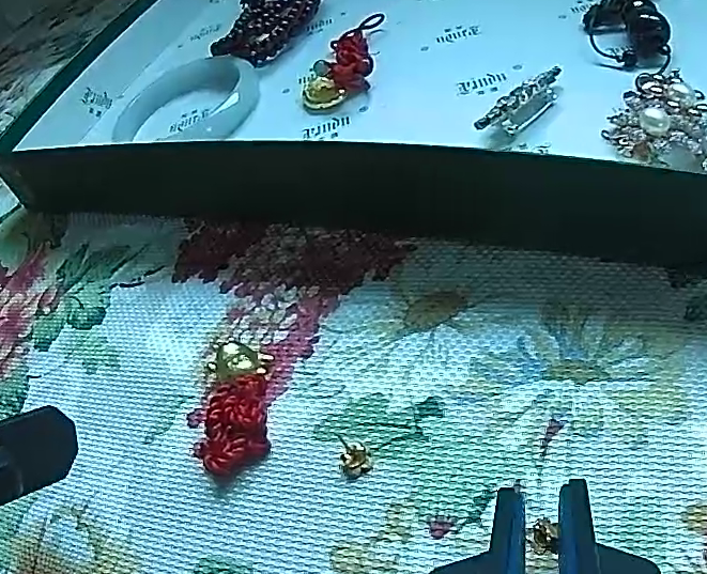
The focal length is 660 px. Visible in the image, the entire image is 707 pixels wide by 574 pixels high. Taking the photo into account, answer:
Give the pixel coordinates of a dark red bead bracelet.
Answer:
[272, 17]

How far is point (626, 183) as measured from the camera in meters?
0.14

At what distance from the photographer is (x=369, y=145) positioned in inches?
6.51

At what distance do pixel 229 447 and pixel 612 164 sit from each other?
0.11 metres

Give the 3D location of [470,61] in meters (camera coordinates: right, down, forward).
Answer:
(0.042, -0.089, 0.244)

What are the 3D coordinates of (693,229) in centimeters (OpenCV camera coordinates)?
(8.1, -1.5, 14.3)

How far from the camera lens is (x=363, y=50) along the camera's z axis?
0.25 metres

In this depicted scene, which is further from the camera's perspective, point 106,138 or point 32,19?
point 32,19

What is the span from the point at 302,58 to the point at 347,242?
4.82 inches

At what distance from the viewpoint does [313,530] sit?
0.14m

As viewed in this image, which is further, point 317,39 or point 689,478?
point 317,39

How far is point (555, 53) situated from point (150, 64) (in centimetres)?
21.4

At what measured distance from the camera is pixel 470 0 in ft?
0.92

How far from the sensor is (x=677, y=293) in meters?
0.15

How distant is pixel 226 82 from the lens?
0.28m

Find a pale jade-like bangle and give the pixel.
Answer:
[193,105]

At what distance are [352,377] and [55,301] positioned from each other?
0.431ft

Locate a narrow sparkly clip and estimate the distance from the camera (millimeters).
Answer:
(520, 98), 204 millimeters

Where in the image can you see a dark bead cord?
(627, 17)

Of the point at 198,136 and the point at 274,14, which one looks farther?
the point at 274,14

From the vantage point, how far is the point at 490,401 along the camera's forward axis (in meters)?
0.15

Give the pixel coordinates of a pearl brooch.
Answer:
(674, 127)
